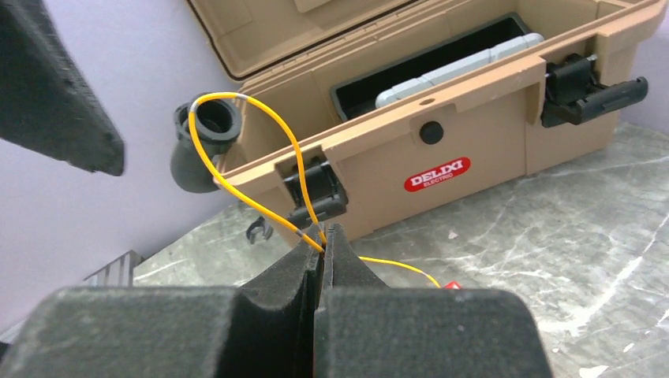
Query: What distance is pixel (530, 111) from the camera at?
Result: 33.6 cm
Query: Camera-wise, pixel (66, 37) or pixel (102, 268), which is closer?
Result: pixel (66, 37)
Query: Is pixel (569, 361) in excess of 40 cm from the lens?
Result: no
Query: In this picture, how far from the camera is pixel (103, 237)?
Result: 60.0 cm
Query: How far away does pixel (302, 27) sit from the point where this was shot?
Result: 50.6 cm
Query: Give me the range from the camera to pixel (185, 25).
Result: 49.6 cm
Query: Could you tell me how far apart pixel (302, 27) and pixel (103, 237) really are?
Result: 49.7 cm
